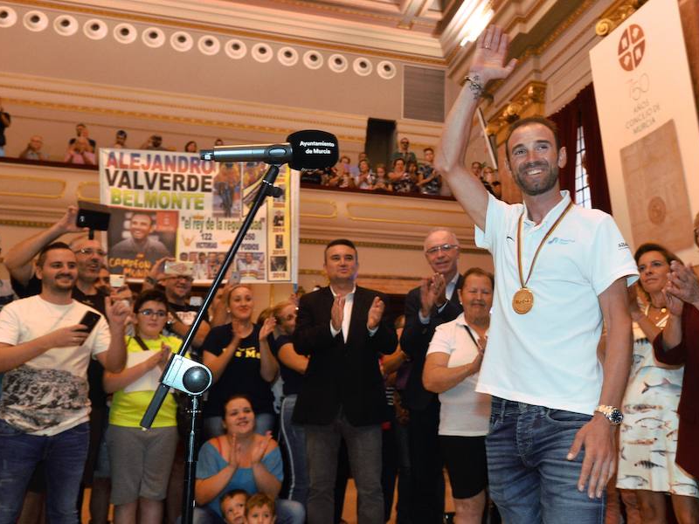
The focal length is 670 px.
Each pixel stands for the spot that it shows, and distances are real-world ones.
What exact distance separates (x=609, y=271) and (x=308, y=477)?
2264 millimetres

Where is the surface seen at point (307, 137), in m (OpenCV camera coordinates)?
(-0.13, -0.38, 2.06)

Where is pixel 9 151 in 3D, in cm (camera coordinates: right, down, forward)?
(-554, -180, 1093)

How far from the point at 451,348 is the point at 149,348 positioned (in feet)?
5.55

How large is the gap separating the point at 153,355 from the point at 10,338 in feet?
2.37

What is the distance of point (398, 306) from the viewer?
10449 mm

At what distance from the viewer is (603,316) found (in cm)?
169

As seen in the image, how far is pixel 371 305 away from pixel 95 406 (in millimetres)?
1630

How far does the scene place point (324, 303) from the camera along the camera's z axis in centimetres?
366

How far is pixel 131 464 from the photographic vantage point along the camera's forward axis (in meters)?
3.48

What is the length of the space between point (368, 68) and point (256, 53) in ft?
6.86

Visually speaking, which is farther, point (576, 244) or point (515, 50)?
point (515, 50)

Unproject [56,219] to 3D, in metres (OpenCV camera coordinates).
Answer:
(-4.01, -0.58, 9.19)

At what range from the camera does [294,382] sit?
401cm

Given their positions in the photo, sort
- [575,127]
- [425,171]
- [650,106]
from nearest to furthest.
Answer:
1. [650,106]
2. [575,127]
3. [425,171]

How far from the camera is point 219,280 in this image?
191cm

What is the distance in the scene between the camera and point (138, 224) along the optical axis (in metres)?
6.79

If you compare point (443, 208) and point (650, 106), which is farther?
point (443, 208)

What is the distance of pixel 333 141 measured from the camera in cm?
210

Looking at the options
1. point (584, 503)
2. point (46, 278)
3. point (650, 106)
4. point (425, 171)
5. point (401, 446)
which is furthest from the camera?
point (425, 171)

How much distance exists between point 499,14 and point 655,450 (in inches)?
343

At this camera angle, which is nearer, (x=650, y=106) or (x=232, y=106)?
(x=650, y=106)

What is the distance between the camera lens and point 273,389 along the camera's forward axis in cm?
435
